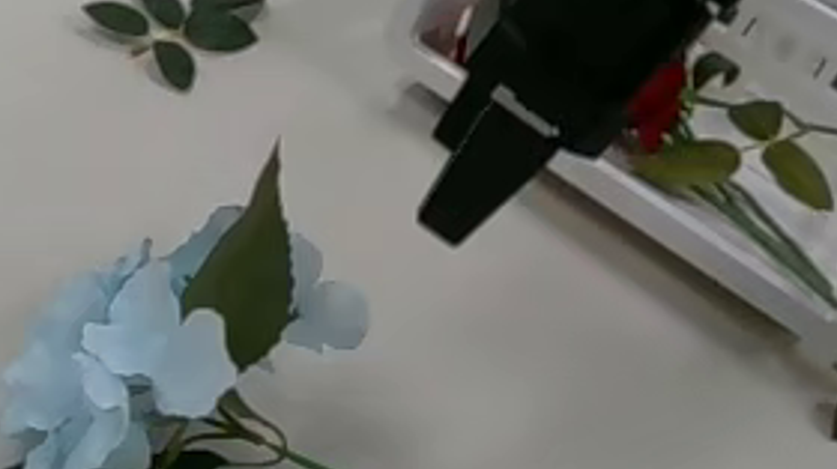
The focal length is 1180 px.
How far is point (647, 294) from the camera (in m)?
0.722
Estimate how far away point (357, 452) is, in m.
0.554
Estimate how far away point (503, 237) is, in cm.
72.5
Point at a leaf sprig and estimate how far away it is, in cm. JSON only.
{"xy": [165, 31], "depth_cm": 78.7}
